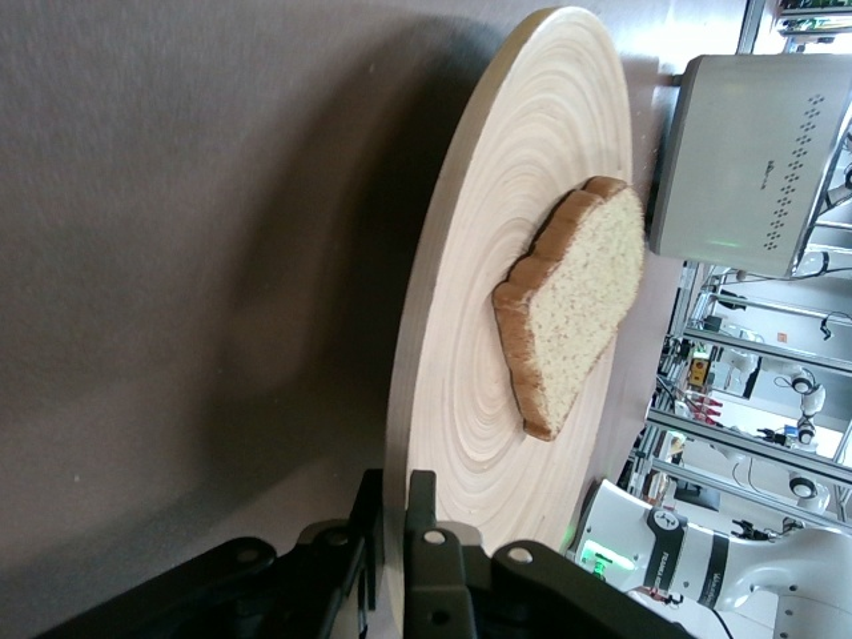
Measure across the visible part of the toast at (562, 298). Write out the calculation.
True span: about 13.3 cm
Endpoints: (511, 387), (628, 185)
Apparent span = sqrt((628 - 511)^2 + (387 - 185)^2) = 233 px
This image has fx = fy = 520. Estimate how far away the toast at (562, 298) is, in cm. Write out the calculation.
Distance = focal length * true span / apparent span = 520 * 13.3 / 233 = 29.7 cm
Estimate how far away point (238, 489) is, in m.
0.159
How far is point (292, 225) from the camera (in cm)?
15.2
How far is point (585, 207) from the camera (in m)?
0.263
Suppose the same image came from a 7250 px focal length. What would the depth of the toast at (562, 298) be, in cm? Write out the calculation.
Distance = focal length * true span / apparent span = 7250 * 13.3 / 233 = 413.8 cm
